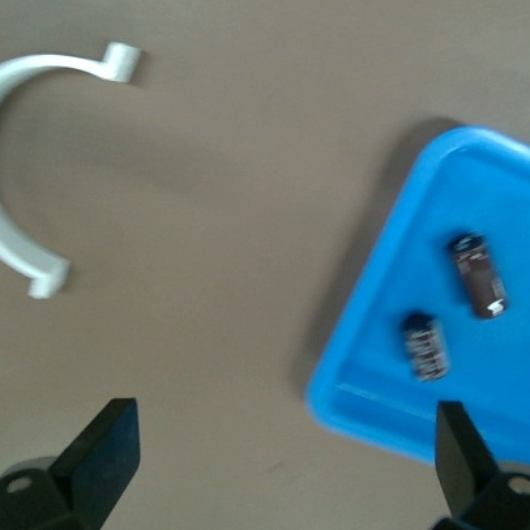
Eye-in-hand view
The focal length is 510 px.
Operator: State the lateral offset of the dark maroon capacitor @ (469, 251) with respect to the gripper tips.
Robot: Just about 0.118 m right.
Operator: In the wrist camera's image, what's the vertical gap between the dark maroon capacitor @ (469, 251) and the gripper's pointing direction?
Robot: Jog 0.034 m up.
Operator: If we only count the gripper's forward direction, how far is the dark maroon capacitor @ (469, 251) from the fingertips?
Robot: The dark maroon capacitor @ (469, 251) is 0.203 m ahead.
